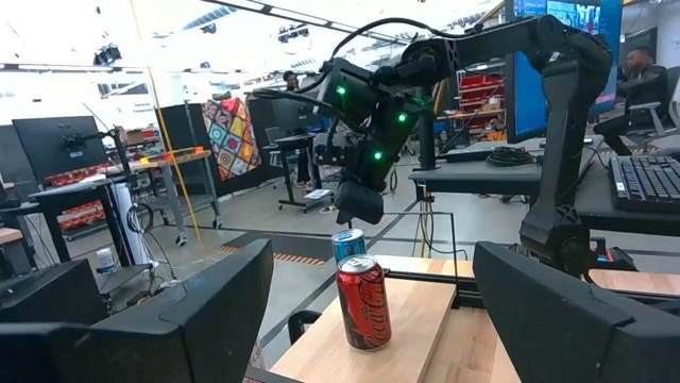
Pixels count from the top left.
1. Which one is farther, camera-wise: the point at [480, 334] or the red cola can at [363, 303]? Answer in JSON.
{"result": "point at [480, 334]"}
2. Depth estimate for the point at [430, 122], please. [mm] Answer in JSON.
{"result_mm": 1080}
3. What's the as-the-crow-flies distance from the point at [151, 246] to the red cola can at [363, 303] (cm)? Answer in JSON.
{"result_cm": 420.4}
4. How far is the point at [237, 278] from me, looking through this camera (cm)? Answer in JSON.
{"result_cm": 7.9}
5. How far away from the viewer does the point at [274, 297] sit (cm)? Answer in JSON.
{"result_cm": 249.1}
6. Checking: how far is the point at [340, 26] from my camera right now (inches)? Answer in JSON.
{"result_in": 203.5}
